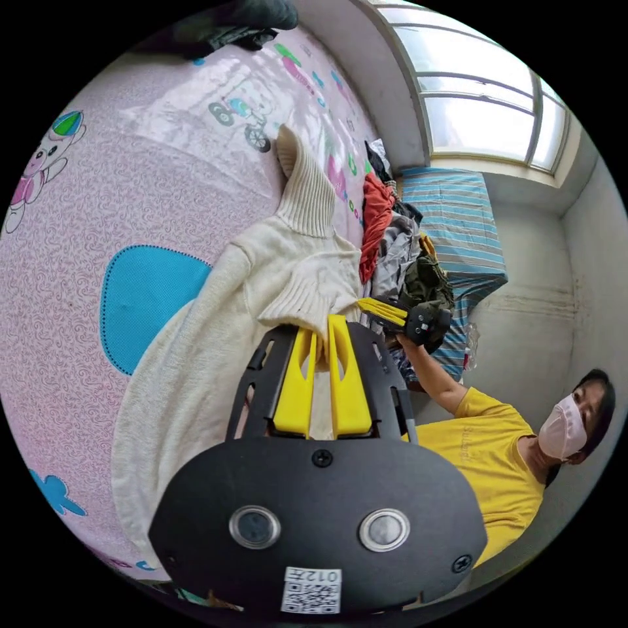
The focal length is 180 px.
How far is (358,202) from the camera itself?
722 millimetres

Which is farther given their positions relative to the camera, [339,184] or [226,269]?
[339,184]

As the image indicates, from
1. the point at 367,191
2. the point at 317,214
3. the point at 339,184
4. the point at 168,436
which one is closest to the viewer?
the point at 168,436

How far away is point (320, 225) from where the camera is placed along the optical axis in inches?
15.95

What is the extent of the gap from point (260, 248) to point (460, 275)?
2020 millimetres

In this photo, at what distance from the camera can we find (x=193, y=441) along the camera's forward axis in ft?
0.629

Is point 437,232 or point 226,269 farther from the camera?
point 437,232

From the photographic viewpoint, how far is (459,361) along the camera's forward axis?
1.560 metres

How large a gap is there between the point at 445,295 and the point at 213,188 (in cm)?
157.1

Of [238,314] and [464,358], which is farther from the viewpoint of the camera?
[464,358]

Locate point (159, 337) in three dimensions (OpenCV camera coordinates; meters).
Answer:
(-0.178, 0.021, 0.162)

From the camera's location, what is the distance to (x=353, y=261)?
0.608m

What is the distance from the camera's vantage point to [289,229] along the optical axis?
33.1 centimetres

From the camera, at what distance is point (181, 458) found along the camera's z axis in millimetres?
171

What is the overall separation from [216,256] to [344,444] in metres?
0.265

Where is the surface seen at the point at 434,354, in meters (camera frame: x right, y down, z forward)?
(1.248, 0.373, 1.693)

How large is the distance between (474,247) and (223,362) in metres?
2.264

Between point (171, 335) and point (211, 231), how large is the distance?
0.148 m

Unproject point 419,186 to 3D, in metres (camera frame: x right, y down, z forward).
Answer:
(1.255, -1.625, 1.679)

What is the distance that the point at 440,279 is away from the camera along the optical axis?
111.7cm

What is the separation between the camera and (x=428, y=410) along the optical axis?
7.372 ft

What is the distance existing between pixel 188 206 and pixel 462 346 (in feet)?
7.309

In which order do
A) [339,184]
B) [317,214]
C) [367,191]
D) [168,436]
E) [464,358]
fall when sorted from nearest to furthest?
1. [168,436]
2. [317,214]
3. [339,184]
4. [367,191]
5. [464,358]
